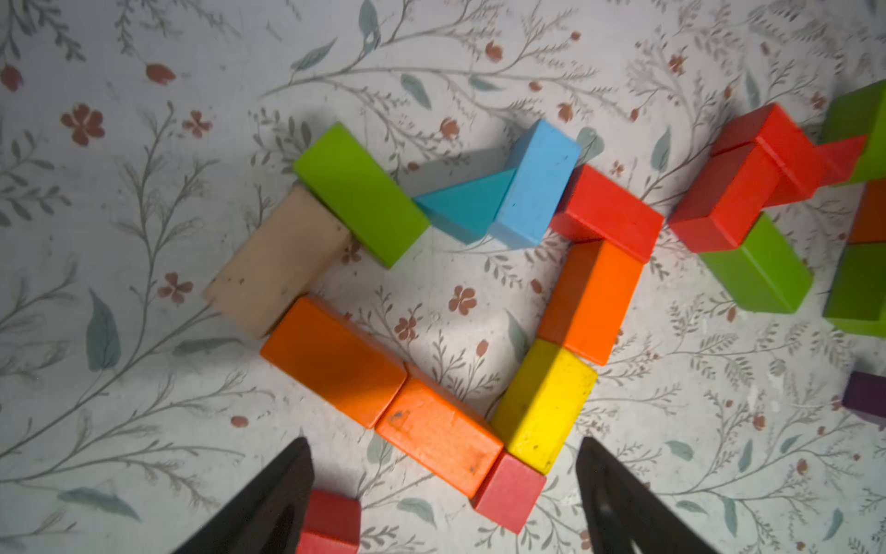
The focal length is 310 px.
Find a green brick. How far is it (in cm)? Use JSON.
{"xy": [337, 168], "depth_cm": 13.8}
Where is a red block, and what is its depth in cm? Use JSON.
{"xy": [598, 212], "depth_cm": 16.8}
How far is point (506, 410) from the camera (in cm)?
17.4
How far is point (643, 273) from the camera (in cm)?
20.9
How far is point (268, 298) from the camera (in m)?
0.132
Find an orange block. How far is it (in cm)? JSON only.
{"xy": [592, 295], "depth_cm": 16.6}
